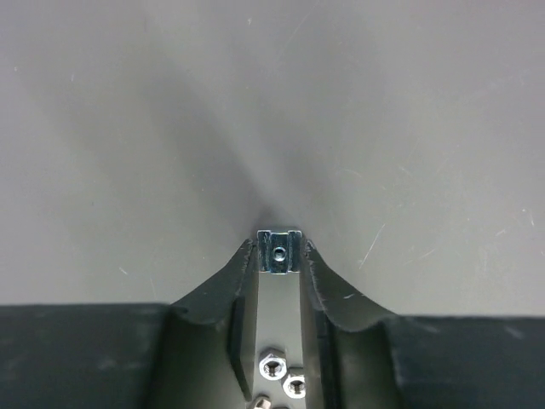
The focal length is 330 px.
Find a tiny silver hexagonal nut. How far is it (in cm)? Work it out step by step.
Location: (273, 365)
Edge pixels: (273, 348), (273, 380)
Apparent span = 380 - 348 = 32 px
Real span ≈ 1.6 cm
Depth = focal length · real span / apparent span = 330 · 1.6 / 32 = 16.5 cm
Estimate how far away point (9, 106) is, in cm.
13.5
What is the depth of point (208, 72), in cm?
13.1
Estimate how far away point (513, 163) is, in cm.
13.7
